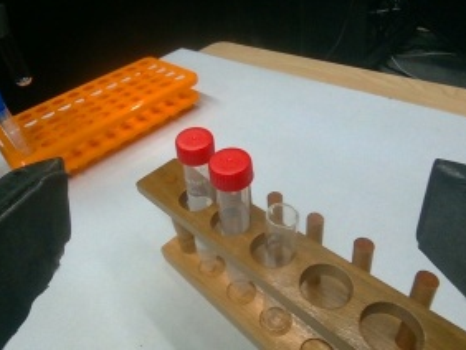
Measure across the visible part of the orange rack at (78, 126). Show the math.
Actual span ≈ 23.6 cm
Edges: (7, 161), (195, 76)
Span in the image = √((195 - 7)² + (161 - 76)²) = 206 px
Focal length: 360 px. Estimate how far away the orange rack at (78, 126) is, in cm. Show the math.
Distance = focal length · actual span / span in the image = 360 · 23.6 / 206 = 41.2 cm
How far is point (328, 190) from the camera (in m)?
0.322
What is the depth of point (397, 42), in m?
1.859
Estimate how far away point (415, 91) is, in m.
0.462
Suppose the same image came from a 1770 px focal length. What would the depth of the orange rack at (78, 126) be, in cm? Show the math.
Distance = focal length · actual span / span in the image = 1770 · 23.6 / 206 = 202.8 cm
